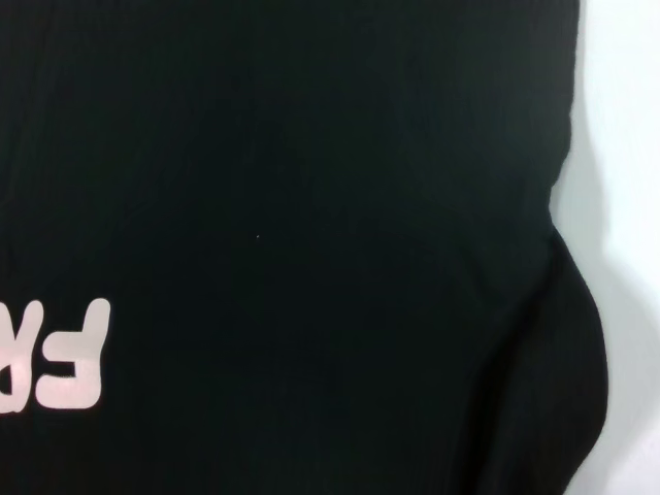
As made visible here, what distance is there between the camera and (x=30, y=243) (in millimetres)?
306

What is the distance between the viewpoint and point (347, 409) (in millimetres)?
224

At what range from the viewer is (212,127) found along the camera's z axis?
29.0 cm

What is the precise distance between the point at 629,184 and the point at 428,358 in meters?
0.091

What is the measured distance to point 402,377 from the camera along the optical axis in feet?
0.723

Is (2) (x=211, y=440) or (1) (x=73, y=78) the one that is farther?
(1) (x=73, y=78)

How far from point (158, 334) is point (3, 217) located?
123 mm

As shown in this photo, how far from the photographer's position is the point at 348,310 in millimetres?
236

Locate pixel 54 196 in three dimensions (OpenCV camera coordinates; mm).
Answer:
(-139, -26, 311)

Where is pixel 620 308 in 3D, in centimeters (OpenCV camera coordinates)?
(9.2, 1.9, 20.4)

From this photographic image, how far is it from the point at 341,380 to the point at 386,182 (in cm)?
7.9

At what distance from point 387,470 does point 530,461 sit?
0.047 m

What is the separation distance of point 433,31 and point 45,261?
206 millimetres

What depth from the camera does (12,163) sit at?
333 mm

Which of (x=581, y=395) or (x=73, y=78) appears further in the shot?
(x=73, y=78)

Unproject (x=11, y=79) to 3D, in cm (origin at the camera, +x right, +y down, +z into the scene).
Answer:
(-18.4, -9.6, 35.8)

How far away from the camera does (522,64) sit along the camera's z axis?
0.243 m

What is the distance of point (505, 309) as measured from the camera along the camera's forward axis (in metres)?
0.215

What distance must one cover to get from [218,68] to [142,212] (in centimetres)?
7.9

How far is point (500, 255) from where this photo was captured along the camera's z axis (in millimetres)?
222

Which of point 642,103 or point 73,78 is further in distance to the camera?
point 73,78
